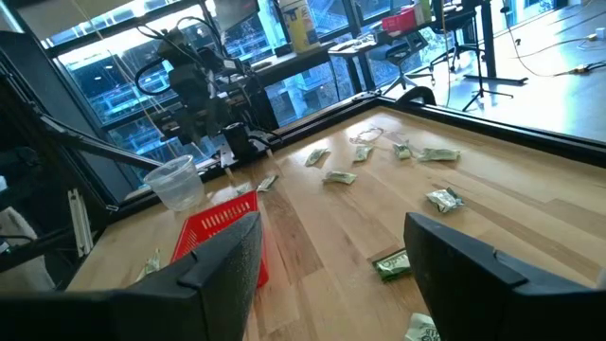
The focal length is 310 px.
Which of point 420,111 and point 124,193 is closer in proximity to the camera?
point 420,111

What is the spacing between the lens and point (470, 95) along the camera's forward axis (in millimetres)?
2785

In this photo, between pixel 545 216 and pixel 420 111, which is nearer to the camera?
pixel 545 216

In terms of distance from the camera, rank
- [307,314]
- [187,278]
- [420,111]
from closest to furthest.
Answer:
[187,278] < [307,314] < [420,111]

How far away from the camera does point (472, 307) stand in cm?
7.0

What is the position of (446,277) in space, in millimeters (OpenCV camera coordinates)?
(36, 27, 79)

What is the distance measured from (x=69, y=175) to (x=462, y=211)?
2.455 ft

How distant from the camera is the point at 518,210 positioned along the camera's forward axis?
323mm

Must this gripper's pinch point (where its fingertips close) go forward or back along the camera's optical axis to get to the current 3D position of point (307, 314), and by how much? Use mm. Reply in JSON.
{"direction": "forward", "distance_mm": 192}

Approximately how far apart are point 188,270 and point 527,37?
4.477m

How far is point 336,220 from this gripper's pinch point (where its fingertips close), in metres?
0.318

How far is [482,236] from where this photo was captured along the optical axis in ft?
1.021

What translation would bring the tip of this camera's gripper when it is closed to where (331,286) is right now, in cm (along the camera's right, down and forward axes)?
(1.5, 10.2, 21.2)

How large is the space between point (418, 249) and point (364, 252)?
0.870ft

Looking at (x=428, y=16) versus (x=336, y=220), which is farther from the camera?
(x=428, y=16)

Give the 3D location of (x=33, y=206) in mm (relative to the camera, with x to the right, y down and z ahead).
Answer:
(-660, 86, 734)

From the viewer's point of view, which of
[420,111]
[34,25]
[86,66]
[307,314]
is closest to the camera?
[307,314]

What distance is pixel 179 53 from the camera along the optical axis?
572 millimetres

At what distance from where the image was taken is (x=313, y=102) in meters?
2.871

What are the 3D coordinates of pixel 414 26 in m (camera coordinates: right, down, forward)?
(0.816, -1.104, 2.341)

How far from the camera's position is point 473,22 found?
8.994 feet

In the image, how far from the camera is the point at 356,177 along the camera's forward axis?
0.508 m

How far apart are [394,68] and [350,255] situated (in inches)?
128.60

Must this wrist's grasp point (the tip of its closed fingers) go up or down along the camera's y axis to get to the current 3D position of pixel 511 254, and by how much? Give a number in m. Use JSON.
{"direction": "down", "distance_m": 0.058}

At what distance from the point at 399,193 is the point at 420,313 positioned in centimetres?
19.0

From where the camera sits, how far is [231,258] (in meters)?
0.075

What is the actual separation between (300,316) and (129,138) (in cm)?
300.7
